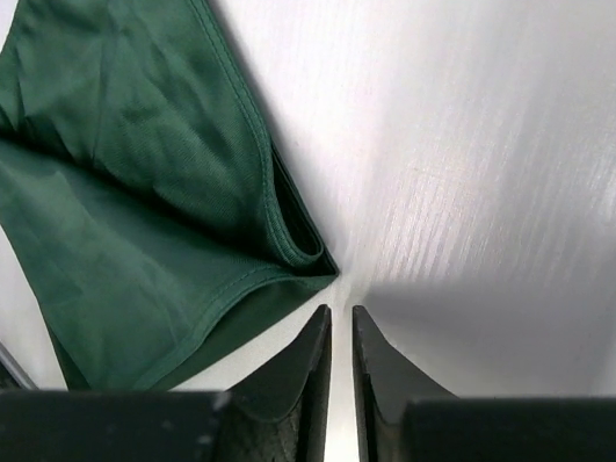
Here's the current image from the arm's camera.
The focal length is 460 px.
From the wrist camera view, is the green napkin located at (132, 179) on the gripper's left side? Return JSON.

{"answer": true}

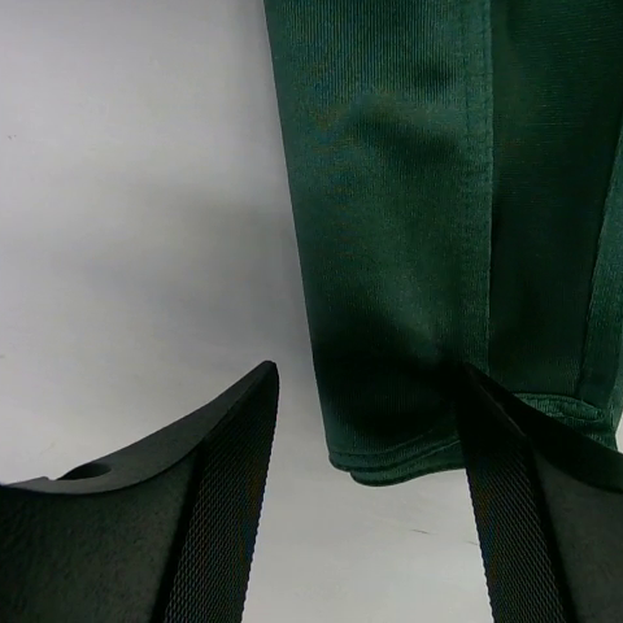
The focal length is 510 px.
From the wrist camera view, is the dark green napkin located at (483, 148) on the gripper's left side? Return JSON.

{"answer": false}

